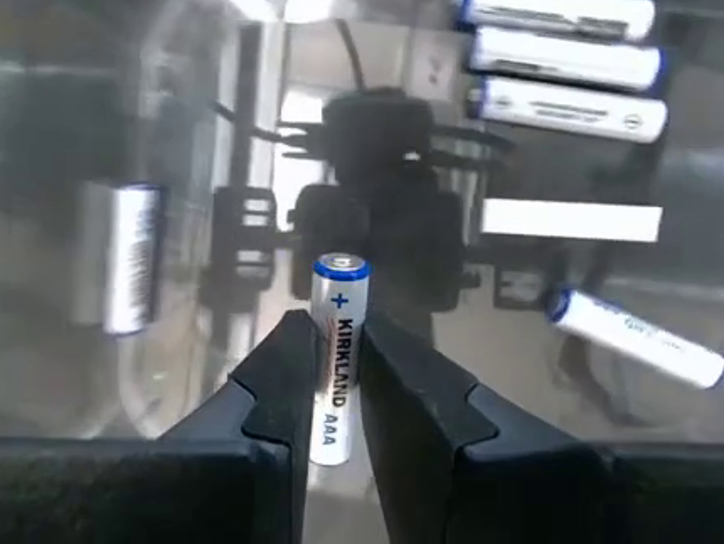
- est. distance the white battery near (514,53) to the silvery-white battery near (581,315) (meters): 0.068
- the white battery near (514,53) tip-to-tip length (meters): 0.041
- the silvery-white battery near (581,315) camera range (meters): 0.138
